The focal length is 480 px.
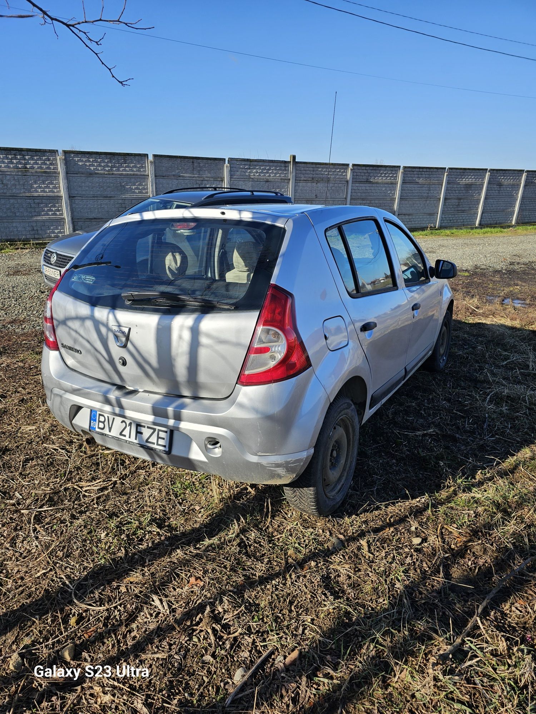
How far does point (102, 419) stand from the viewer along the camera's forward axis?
255cm

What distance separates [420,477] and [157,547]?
171cm

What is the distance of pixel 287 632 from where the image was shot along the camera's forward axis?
6.59 ft

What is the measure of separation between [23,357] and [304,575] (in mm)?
3880

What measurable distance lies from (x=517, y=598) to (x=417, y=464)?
3.70ft

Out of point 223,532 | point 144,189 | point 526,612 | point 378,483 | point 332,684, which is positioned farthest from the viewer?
point 144,189

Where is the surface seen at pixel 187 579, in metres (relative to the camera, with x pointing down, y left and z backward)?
(1.06, 0.38, -2.27)

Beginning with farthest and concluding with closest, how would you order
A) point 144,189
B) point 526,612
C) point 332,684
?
point 144,189 → point 526,612 → point 332,684

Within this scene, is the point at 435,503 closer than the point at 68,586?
No

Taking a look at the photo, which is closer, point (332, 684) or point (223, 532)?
point (332, 684)

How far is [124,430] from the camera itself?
2.48 meters

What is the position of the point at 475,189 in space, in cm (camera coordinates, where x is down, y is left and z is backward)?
(-755, -929, -2142)

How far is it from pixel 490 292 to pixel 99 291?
812 cm

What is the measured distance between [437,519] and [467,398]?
1859 mm

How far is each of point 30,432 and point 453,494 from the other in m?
2.94

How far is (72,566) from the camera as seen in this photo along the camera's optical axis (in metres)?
2.34

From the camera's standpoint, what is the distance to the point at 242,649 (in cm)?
194

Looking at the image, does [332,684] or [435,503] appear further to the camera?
[435,503]

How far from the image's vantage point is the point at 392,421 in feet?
12.6

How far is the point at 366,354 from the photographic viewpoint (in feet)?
9.29

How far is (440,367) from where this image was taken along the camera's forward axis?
192 inches

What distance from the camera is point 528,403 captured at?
4.21 m

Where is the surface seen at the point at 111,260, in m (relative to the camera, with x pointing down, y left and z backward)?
(-0.57, 0.92, -2.81)
